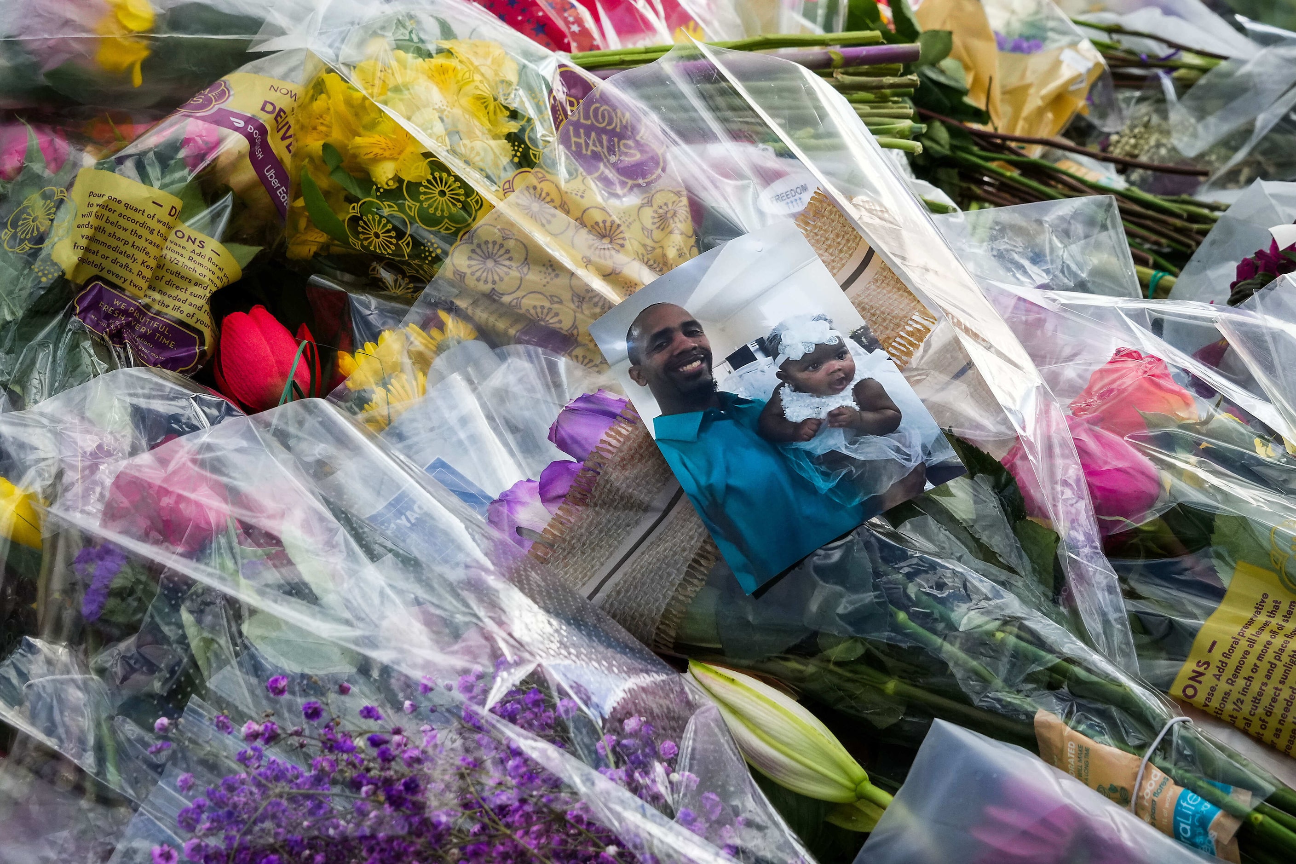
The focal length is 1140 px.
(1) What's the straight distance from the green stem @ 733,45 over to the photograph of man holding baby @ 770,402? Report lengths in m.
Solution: 0.372 m
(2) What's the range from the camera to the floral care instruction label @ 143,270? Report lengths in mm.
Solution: 577 mm
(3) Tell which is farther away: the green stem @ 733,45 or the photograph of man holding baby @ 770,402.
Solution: The green stem
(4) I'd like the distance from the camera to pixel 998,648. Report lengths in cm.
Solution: 46.7 cm
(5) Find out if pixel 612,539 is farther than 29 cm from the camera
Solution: Yes
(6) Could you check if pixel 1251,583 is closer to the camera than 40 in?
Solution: Yes
